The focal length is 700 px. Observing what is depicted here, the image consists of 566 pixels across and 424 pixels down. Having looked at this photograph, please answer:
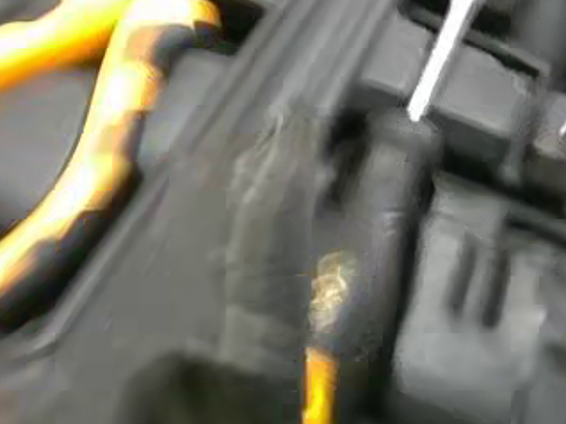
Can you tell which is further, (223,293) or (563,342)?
(563,342)

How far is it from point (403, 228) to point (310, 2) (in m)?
0.07

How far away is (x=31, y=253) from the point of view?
0.13m

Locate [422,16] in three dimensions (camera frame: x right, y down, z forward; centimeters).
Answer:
(4.1, -5.7, 19.8)

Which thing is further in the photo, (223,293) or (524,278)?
(524,278)

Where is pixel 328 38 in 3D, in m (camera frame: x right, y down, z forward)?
(0.012, -0.044, 0.173)

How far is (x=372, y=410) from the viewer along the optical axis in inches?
5.27

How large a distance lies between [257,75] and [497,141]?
0.06m

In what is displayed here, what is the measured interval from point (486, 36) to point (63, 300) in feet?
0.45

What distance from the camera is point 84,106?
0.505 feet

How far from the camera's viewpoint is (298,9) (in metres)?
0.18

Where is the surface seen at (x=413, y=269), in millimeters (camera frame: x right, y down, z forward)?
(28, 12, 148)

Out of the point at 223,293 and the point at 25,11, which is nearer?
the point at 223,293

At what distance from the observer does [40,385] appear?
0.407ft

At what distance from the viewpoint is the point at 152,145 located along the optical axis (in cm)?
14.9

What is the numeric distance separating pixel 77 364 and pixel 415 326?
79 mm

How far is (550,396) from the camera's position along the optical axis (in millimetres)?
138

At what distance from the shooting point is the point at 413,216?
0.512ft

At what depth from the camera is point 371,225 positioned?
0.491ft

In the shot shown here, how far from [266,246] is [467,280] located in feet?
0.30
